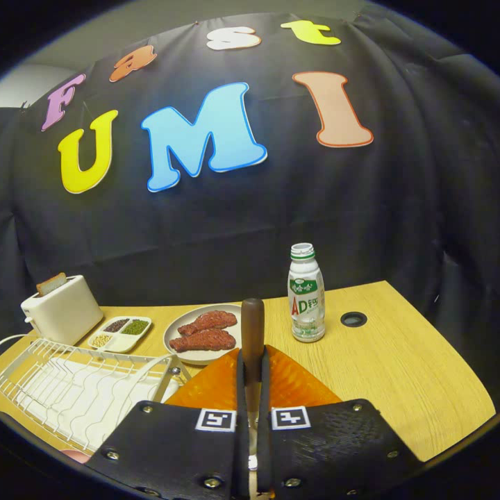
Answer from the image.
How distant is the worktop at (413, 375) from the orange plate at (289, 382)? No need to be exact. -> 0.28 metres
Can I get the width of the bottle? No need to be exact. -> 0.06 metres
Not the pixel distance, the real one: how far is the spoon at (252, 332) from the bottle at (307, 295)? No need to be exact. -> 0.25 metres
